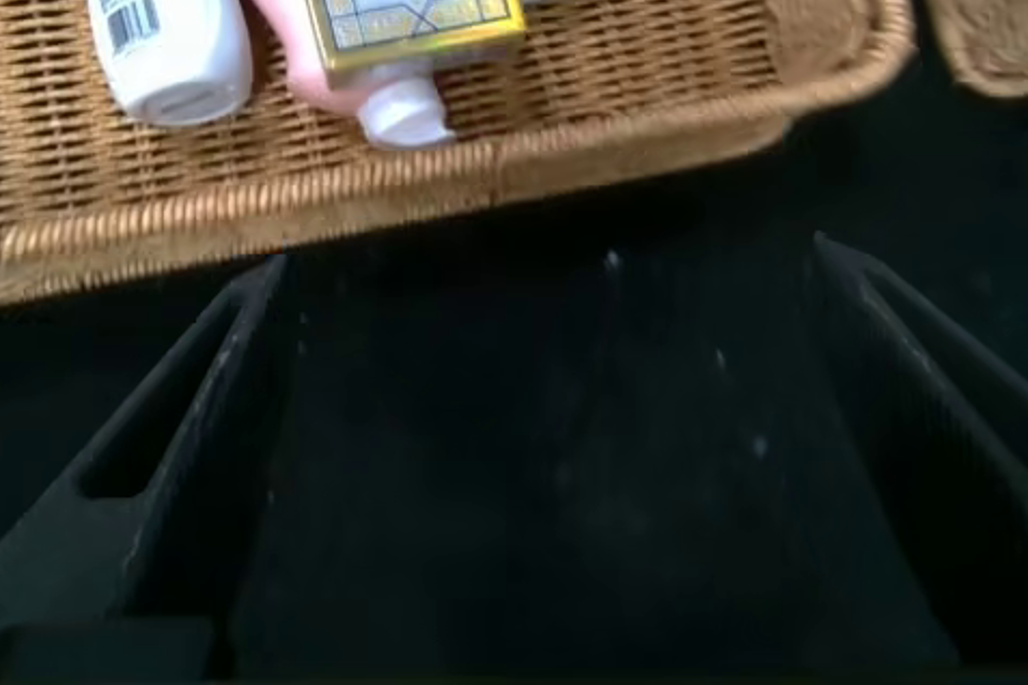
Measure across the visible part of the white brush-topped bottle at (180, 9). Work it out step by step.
Actual size ≈ 4.5 cm
Edge pixels: (91, 24), (238, 0)
Apparent size = √((238 - 91)² + (24 - 0)²) = 149 px
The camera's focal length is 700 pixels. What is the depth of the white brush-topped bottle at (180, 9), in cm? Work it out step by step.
Distance from the camera = focal length × actual size / apparent size = 700 × 4.5 / 149 = 21.1 cm
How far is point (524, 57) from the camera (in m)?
0.261
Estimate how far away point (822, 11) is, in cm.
23.9
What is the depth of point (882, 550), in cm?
26.5
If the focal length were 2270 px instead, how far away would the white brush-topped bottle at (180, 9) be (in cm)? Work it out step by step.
Distance from the camera = focal length × actual size / apparent size = 2270 × 4.5 / 149 = 68.6 cm
